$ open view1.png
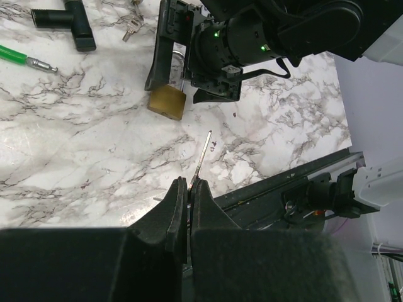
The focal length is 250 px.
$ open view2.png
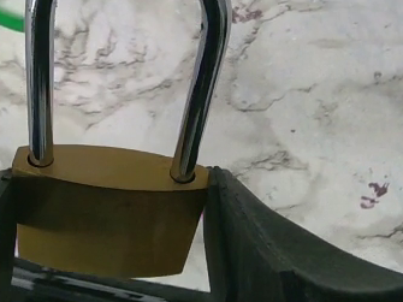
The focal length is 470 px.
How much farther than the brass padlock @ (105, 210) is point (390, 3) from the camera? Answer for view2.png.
Around 12.1 centimetres, I think.
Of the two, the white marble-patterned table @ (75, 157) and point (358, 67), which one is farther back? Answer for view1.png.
Point (358, 67).
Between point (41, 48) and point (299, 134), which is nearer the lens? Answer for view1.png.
That would be point (41, 48).
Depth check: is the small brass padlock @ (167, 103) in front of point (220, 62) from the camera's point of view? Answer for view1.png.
Nope.
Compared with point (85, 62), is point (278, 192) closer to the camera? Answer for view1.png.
Nope.
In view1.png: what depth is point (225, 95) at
Maybe 34.2 centimetres.
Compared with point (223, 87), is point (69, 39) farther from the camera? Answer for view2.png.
Yep.
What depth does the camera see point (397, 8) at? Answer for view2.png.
Maybe 25.4 centimetres.
